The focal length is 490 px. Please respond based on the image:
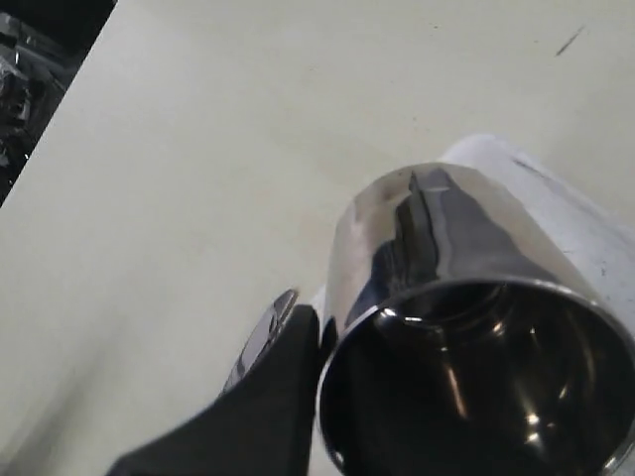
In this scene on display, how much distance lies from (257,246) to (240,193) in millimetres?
55

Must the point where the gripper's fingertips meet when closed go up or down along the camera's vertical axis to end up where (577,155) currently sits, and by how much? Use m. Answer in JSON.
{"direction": "up", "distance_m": 0.071}

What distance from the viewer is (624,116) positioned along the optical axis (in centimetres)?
28.1

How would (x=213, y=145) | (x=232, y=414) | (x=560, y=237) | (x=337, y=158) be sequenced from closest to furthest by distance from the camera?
(x=232, y=414) → (x=560, y=237) → (x=337, y=158) → (x=213, y=145)

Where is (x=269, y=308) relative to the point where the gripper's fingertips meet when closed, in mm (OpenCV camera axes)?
(-39, 37, 267)

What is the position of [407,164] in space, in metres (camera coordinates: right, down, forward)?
(0.065, -0.039, 0.351)

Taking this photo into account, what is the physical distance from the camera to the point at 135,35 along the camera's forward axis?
1.970 ft

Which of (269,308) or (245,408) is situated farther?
(269,308)

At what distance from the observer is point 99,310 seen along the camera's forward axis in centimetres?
50.6

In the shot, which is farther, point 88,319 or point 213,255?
point 88,319

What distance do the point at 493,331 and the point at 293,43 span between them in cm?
35.8

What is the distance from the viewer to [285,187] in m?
0.408

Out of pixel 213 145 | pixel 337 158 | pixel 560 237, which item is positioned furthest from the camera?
pixel 213 145

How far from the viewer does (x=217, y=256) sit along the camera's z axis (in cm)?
43.2

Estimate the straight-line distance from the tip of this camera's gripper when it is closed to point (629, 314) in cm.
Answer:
21.4

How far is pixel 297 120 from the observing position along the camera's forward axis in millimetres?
419

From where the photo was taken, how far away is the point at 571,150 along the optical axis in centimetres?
29.2

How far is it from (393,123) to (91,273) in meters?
0.366

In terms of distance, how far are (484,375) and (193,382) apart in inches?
12.57

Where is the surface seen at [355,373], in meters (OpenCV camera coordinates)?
(0.007, 0.027, 0.086)

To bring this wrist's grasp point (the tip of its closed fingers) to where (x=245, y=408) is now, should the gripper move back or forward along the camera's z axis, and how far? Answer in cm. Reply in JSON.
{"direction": "back", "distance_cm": 4.8}

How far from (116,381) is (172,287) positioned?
0.348ft

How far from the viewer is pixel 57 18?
1.646m

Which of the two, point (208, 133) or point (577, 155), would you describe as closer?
point (577, 155)

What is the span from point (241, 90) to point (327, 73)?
0.099m

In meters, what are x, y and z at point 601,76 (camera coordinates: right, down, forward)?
(0.169, -0.085, 0.293)

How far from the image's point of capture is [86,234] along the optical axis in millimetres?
553
